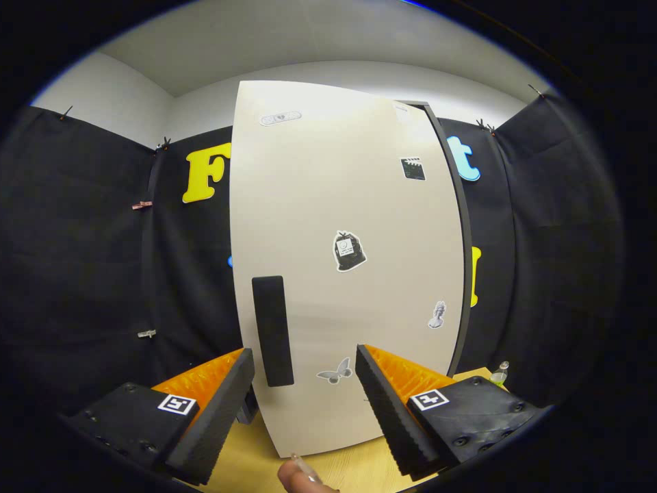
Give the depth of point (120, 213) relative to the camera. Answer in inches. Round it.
25

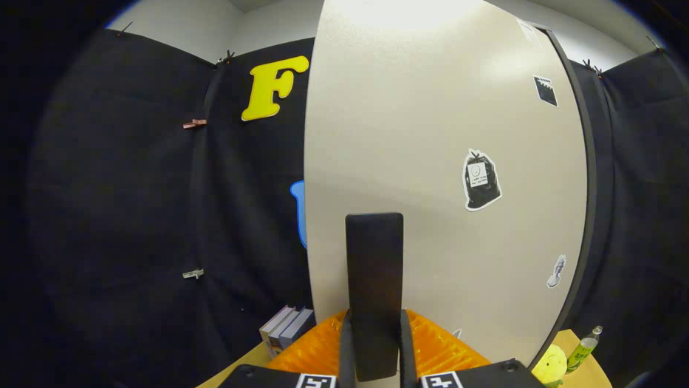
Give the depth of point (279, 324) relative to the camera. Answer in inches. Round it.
18

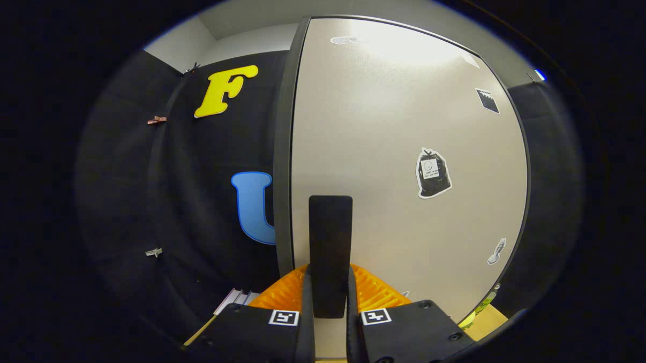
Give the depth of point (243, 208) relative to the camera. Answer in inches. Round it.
23

